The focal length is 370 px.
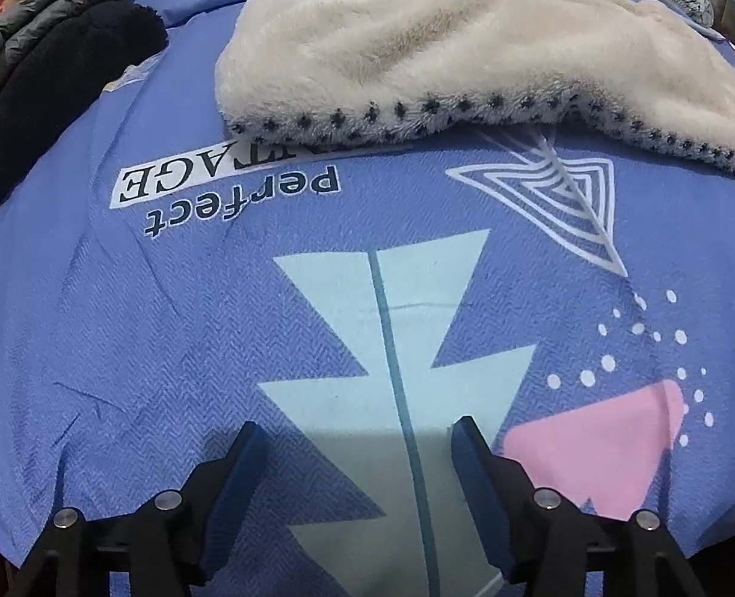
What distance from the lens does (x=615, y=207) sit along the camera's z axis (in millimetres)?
149

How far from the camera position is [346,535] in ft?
0.326

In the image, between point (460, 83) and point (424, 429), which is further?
point (460, 83)

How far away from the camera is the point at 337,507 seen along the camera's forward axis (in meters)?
0.105

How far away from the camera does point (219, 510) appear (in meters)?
0.071

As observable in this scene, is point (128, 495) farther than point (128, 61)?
No

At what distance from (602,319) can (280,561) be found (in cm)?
14.6

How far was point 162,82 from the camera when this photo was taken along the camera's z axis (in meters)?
0.232

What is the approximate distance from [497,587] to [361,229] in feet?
0.484

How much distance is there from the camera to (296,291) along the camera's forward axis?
0.143m

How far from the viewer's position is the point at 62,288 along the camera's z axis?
0.142m

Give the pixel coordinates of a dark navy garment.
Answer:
[23, 125]

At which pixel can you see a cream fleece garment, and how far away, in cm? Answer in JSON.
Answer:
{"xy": [474, 47], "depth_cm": 14.4}

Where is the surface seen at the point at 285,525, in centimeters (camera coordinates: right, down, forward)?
(-2.6, 7.3, 10.1)

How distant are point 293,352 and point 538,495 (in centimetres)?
9.4

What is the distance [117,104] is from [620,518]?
0.405 meters

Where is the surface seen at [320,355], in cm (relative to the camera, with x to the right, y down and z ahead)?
(-1.7, 2.0, 13.1)

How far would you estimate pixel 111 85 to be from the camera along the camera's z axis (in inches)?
10.41

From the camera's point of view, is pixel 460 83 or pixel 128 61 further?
pixel 128 61

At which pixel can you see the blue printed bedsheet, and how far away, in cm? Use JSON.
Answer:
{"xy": [174, 347], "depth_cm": 13.1}
